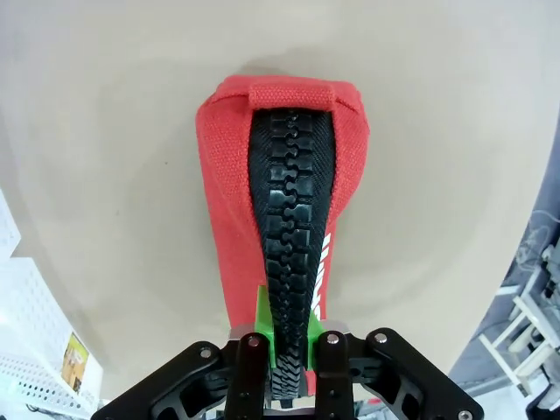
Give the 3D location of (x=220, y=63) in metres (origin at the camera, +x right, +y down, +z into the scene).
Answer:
(-0.036, -0.090, 0.173)

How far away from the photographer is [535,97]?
0.187 meters

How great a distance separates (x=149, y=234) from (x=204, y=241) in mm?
44

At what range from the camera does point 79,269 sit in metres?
0.248

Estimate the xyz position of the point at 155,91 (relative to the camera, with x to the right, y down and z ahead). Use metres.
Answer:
(-0.078, -0.077, 0.178)

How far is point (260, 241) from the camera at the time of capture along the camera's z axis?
97 mm

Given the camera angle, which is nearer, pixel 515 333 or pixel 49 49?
pixel 49 49

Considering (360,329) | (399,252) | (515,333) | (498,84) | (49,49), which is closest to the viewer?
(49,49)

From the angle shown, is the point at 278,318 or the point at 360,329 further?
the point at 360,329

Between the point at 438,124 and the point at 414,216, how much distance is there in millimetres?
76

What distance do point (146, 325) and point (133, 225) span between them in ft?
0.400

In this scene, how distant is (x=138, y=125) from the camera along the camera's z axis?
188 mm

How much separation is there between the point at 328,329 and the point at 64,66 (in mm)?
220

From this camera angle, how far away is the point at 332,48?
17.2 centimetres

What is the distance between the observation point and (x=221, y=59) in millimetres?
171

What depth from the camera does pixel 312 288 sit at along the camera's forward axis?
101mm

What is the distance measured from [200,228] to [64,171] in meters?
0.117

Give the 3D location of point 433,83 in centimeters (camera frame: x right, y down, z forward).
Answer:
(10.3, -8.8, 18.5)

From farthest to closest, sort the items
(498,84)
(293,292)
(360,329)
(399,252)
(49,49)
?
(360,329), (399,252), (498,84), (49,49), (293,292)

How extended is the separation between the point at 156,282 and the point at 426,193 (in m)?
0.236

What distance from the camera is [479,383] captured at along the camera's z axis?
245.1 cm

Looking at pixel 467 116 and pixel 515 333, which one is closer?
pixel 467 116

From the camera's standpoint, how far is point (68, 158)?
194mm
